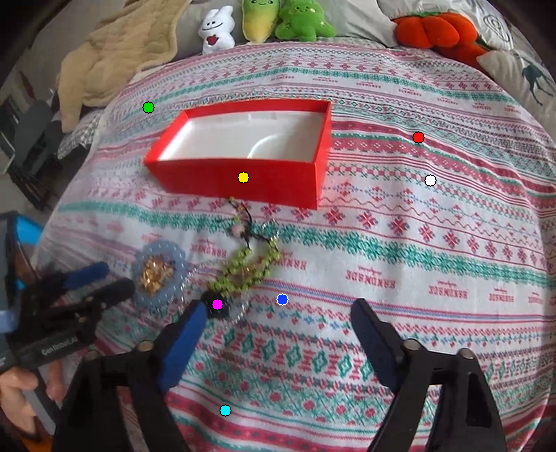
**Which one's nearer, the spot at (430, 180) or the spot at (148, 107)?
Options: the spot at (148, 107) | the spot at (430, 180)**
the spot at (430, 180)

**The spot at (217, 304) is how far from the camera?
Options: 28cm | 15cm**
15cm

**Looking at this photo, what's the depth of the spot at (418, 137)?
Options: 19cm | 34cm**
19cm

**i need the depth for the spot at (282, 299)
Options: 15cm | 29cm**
15cm

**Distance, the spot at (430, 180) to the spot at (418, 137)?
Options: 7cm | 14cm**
7cm

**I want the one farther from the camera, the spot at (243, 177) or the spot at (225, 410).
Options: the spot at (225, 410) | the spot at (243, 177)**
the spot at (243, 177)

